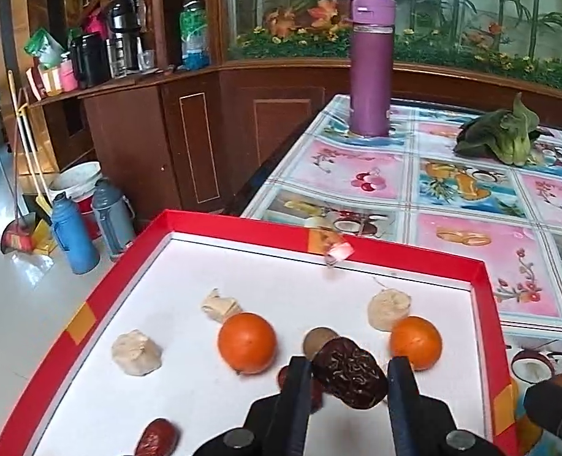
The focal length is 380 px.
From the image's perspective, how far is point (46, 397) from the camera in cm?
18.0

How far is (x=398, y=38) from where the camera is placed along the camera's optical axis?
124.8 centimetres

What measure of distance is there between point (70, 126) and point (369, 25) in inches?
73.59

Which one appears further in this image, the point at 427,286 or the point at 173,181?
the point at 173,181

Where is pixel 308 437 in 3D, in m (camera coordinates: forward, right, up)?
(0.173, 0.011, -0.108)

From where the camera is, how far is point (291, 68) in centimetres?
131.4

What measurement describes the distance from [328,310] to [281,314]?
0.106 feet

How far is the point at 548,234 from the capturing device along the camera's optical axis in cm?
31.7

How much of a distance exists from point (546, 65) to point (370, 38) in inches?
44.64

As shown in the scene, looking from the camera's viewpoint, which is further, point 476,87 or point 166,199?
point 166,199

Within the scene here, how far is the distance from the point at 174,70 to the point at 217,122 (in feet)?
0.95

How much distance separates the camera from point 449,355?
0.21m

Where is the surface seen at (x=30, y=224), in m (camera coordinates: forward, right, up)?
(1.827, -1.452, 0.070)

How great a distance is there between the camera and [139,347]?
0.20 m

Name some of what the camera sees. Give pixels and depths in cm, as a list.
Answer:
- wrinkled dark red date (350, 382): 11.0 cm
- red-rimmed tray (494, 335): 19.9 cm
- loose red date (154, 442): 15.9 cm
- purple flask (370, 63): 49.6 cm
- leafy green vegetable (501, 133): 44.1 cm

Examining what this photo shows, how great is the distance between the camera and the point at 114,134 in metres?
1.48

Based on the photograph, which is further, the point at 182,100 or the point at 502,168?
the point at 182,100

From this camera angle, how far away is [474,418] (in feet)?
0.57
